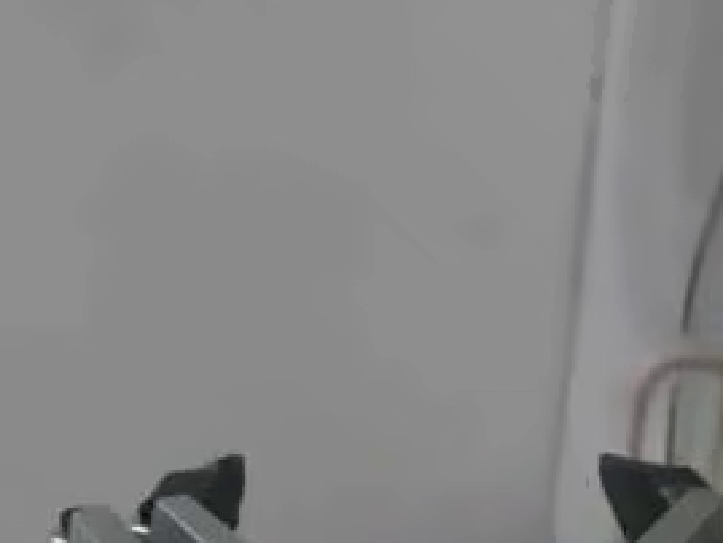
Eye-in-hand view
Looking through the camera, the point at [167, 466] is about 67.1 cm away.
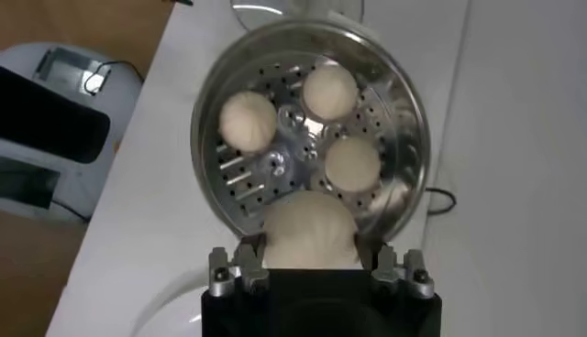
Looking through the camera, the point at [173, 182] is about 51.9 cm away.
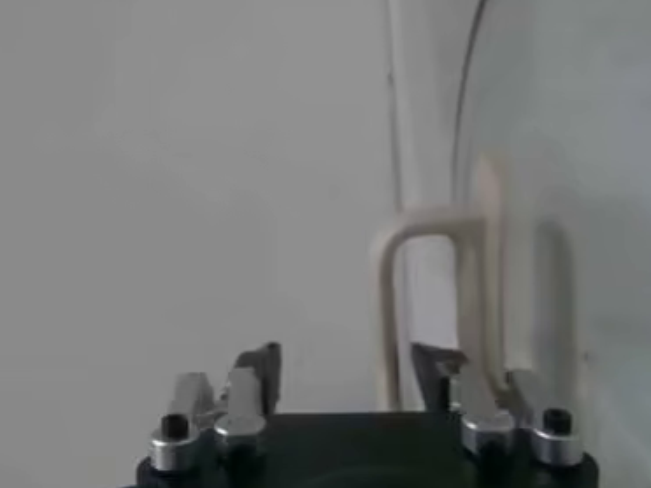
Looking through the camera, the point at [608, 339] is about 18.8 cm away.
